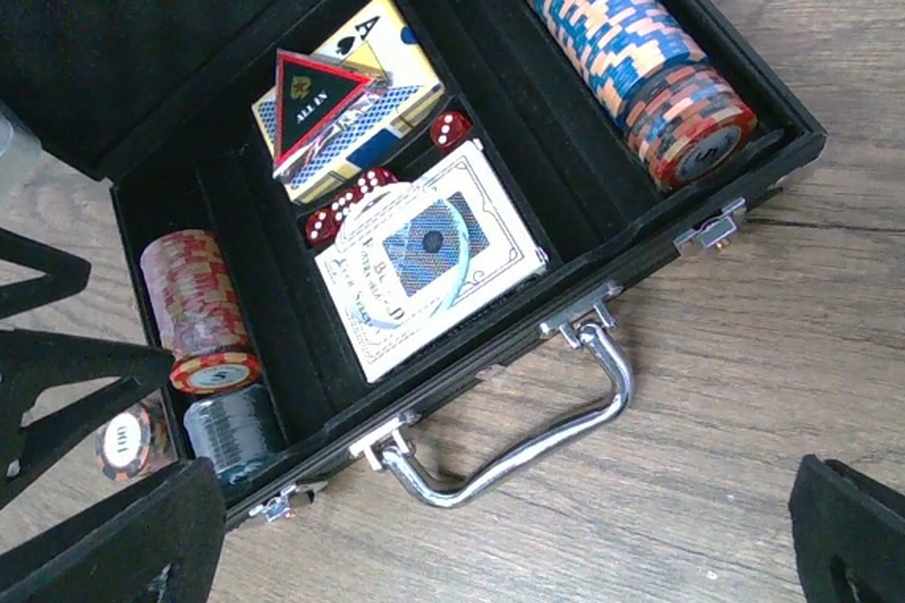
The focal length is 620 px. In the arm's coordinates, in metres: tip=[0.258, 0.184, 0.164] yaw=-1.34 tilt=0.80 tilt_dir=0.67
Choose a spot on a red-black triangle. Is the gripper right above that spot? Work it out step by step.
Red-black triangle: pixel (318, 94)
Spot straight below the gripper: (666, 467)
Gap right in the picture ≈ -0.139 m
Gap up in the picture ≈ 0.162 m
Picture right, in the arm's axes = (cos(yaw), sin(yaw)) = (cos(-1.34), sin(-1.34)) = (0.229, -0.973)
Picture up, in the arm's axes = (-sin(yaw), cos(yaw)) = (0.973, 0.229)
Move = gap right × picture right + gap up × picture up = -0.139 × (0.229, -0.973) + 0.162 × (0.973, 0.229) = (0.126, 0.172) m
Target = tip + move = (0.258, 0.184) + (0.126, 0.172) = (0.384, 0.356) m
Distance to move = √(0.126² + 0.172²) = 0.213 m
Lined up (within 0.02 m)? 0.213 ≥ 0.02, so no
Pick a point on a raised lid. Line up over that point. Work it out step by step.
Raised lid: pixel (166, 7)
Spot straight below the gripper: (666, 467)
Gap right in the picture ≈ -0.205 m
Gap up in the picture ≈ 0.206 m
Picture right, in the arm's axes = (cos(yaw), sin(yaw)) = (cos(-1.34), sin(-1.34)) = (0.229, -0.973)
Picture up, in the arm's axes = (-sin(yaw), cos(yaw)) = (0.973, 0.229)
Move = gap right × picture right + gap up × picture up = -0.205 × (0.229, -0.973) + 0.206 × (0.973, 0.229) = (0.153, 0.247) m
Target = tip + move = (0.258, 0.184) + (0.153, 0.247) = (0.411, 0.431) m
Distance to move = √(0.153² + 0.247²) = 0.291 m
Already lined up (within 0.02 m)? 0.291 ≥ 0.02, so no
